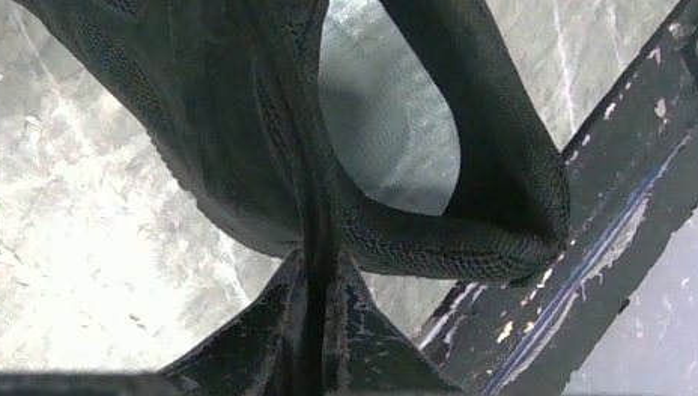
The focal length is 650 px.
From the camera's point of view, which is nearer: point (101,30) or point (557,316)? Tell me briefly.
point (101,30)

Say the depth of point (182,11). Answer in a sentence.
The camera is 12.6 cm from point (182,11).

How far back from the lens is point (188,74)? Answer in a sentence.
I'd say 13.4 cm.

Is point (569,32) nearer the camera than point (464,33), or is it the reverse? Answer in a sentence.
Point (464,33) is closer to the camera.

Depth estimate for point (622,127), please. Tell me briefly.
34.0 cm or so.

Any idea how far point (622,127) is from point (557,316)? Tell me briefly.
Straight line: 10.8 cm.

